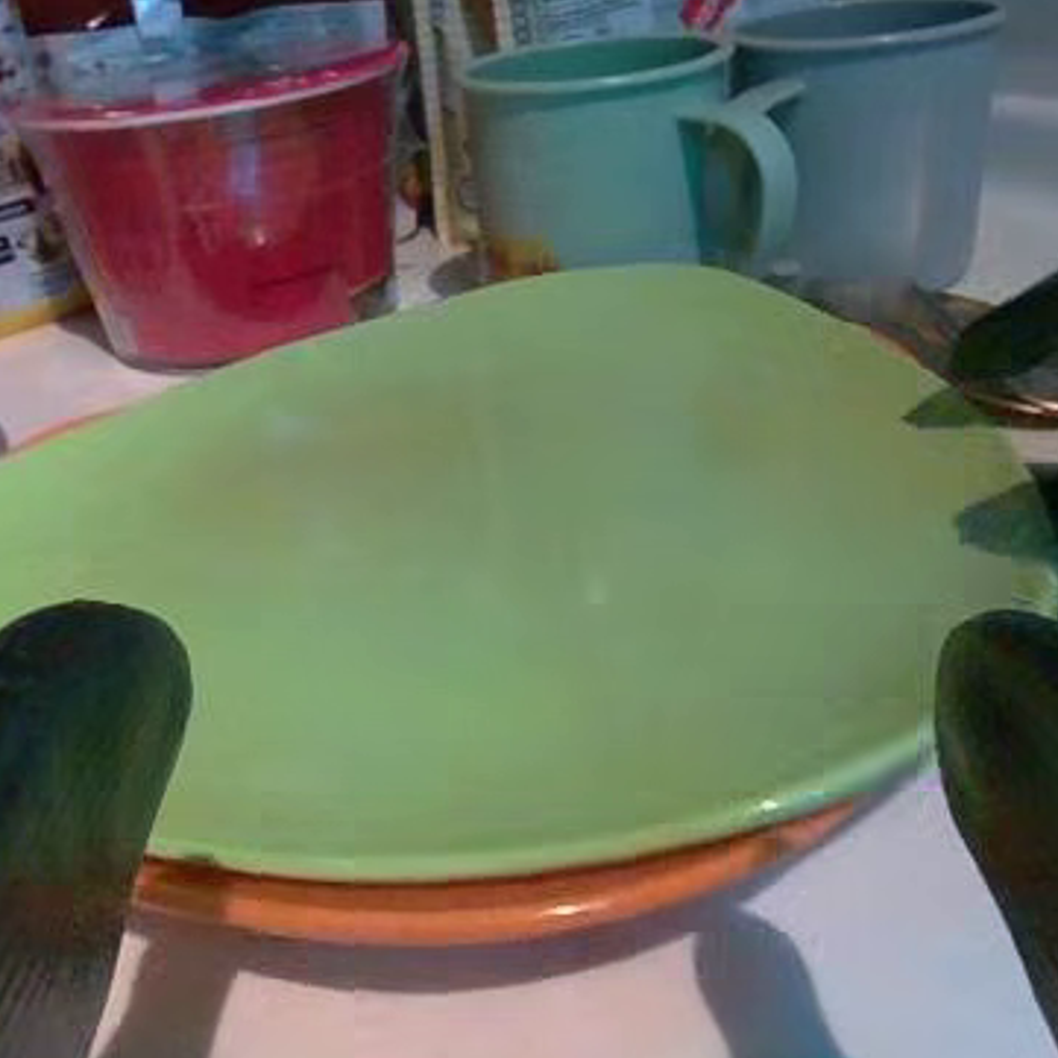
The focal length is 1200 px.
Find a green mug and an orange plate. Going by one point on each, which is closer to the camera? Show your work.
Green mug: at (613, 148), depth ≈ 32.9 cm
Orange plate: at (537, 907), depth ≈ 13.8 cm
Depths: 13.8 < 32.9
Closer to the camera: orange plate
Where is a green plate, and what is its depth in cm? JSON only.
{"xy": [373, 505], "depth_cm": 25.7}
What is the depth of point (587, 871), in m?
0.14
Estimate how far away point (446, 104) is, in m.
0.45
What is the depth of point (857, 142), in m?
0.34
